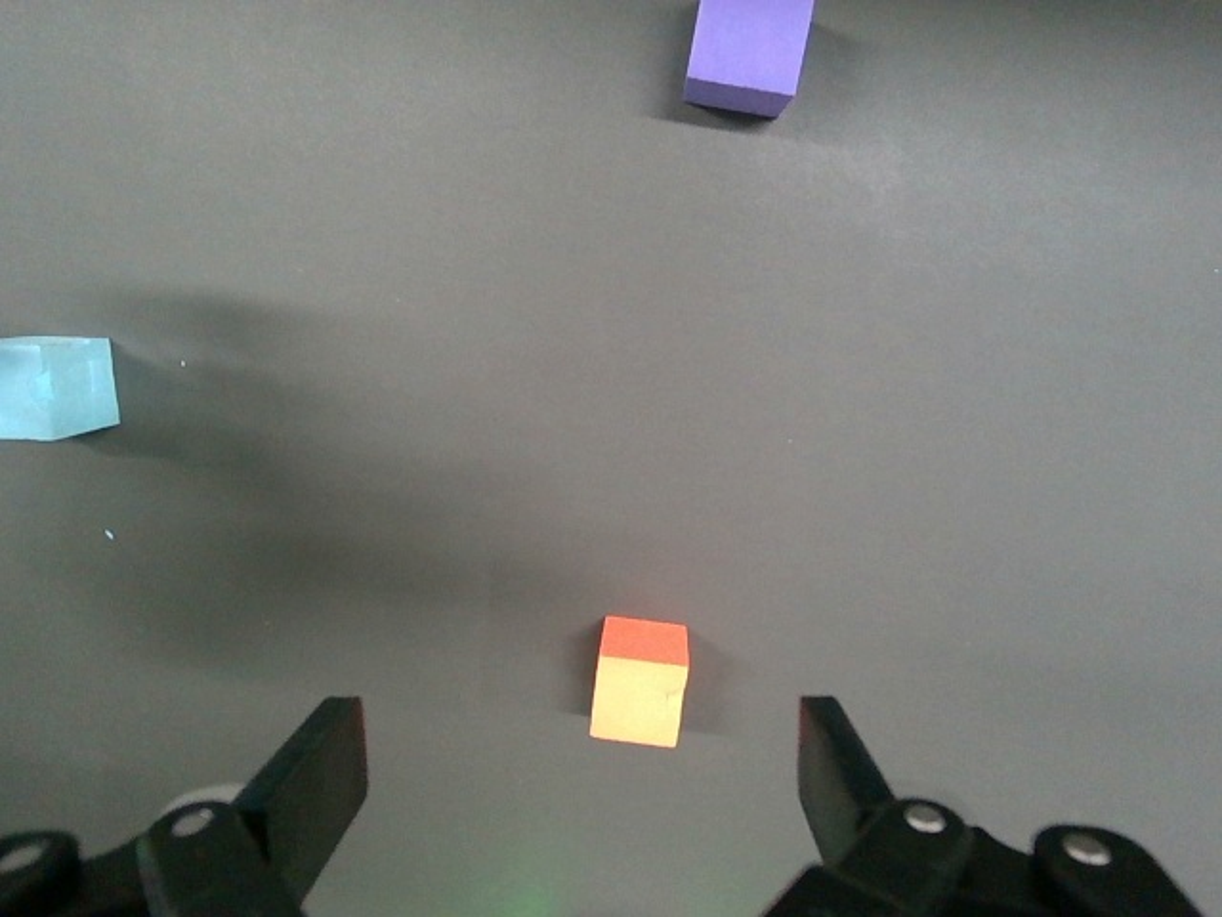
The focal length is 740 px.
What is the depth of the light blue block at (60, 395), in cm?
49.1
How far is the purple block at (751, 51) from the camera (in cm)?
40.1
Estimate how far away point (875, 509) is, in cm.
51.3
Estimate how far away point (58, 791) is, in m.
0.606
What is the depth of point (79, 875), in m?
0.102
